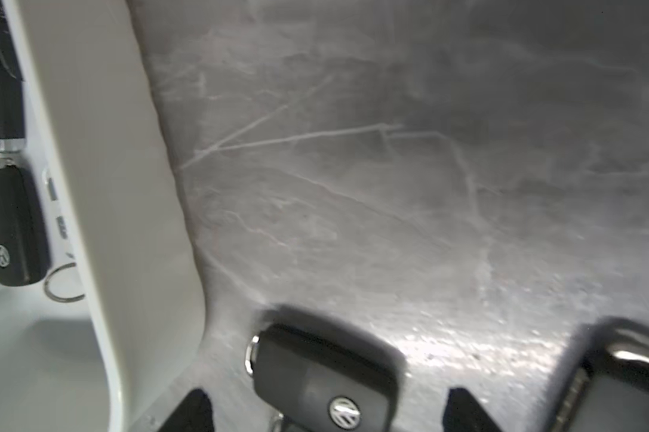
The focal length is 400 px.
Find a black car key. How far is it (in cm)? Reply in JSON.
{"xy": [331, 391], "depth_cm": 16.3}
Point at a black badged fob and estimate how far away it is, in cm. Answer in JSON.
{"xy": [9, 202], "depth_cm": 22.2}
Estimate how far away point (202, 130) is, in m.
0.188
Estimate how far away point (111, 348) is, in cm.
13.4
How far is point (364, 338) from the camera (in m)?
0.171
